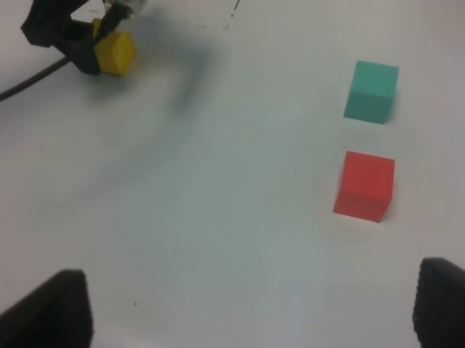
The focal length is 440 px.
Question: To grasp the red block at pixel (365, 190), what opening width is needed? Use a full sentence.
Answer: Side to side, the width of the red block at pixel (365, 190) is about 3.9 centimetres.

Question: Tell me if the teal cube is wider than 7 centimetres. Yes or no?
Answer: no

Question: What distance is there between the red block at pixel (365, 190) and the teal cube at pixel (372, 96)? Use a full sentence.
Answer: The distance from the red block at pixel (365, 190) to the teal cube at pixel (372, 96) is 10.6 centimetres.

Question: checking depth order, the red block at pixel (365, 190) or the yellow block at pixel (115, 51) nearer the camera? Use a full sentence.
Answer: In this photo, of the red block at pixel (365, 190) and the yellow block at pixel (115, 51), the one closer to the camera is the red block.

